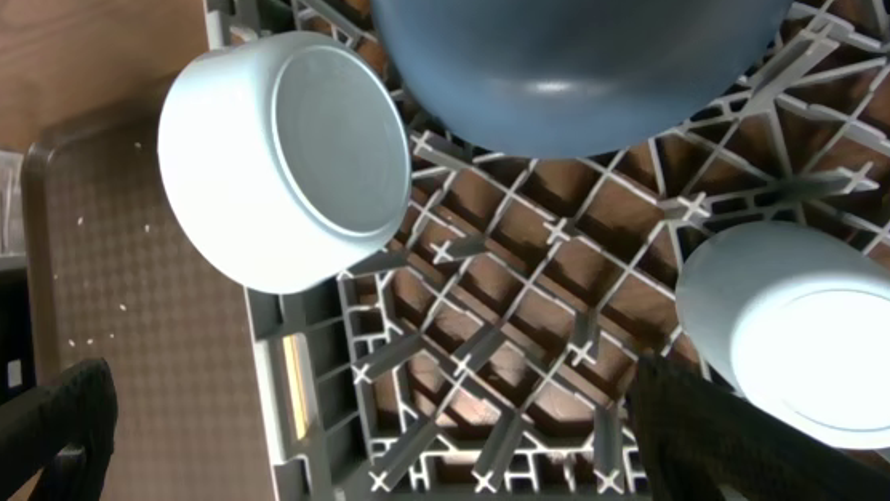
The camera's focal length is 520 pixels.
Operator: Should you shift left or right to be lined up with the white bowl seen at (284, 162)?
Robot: left
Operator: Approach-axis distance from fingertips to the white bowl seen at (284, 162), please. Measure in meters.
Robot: 0.101 m
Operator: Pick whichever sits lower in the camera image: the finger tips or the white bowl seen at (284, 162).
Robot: the finger tips
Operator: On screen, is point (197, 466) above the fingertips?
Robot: no
